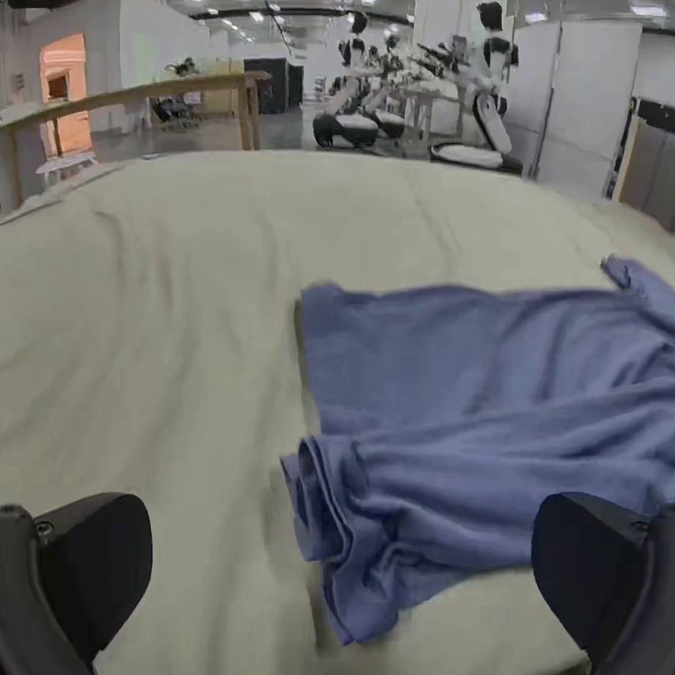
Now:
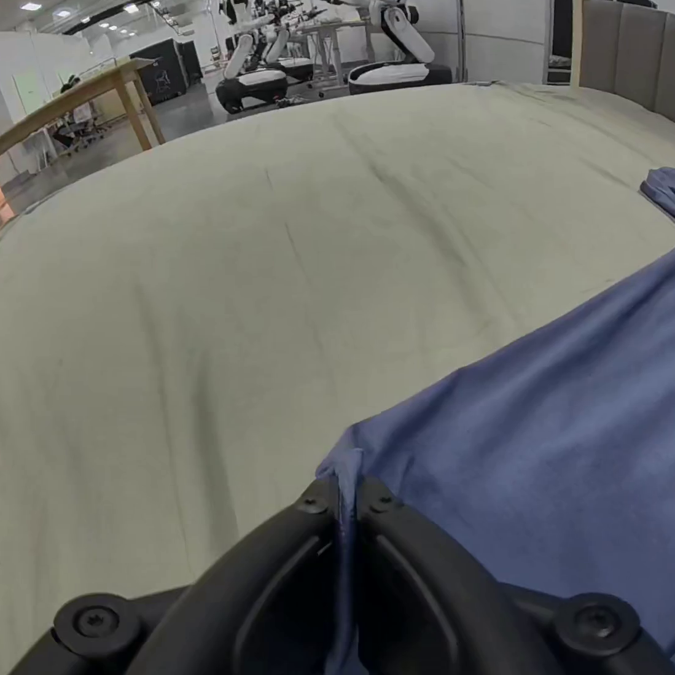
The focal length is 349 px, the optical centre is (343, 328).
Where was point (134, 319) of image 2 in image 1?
[262, 232]
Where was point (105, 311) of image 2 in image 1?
[240, 225]
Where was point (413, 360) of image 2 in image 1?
[411, 280]
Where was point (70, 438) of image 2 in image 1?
[212, 266]
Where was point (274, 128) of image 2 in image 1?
[363, 167]
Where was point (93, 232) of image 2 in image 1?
[222, 186]
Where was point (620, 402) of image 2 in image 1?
[512, 320]
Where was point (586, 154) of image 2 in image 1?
[576, 239]
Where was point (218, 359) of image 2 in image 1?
[313, 257]
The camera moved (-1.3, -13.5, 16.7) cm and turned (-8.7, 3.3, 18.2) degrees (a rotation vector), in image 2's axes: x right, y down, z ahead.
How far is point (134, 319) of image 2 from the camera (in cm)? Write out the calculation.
In image 1: (262, 232)
Lens distortion: too large to triangulate
Estimated depth ~ 23.4 cm
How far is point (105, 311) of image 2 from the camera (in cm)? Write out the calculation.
In image 1: (240, 225)
Lens distortion: too large to triangulate
Estimated depth ~ 24.7 cm
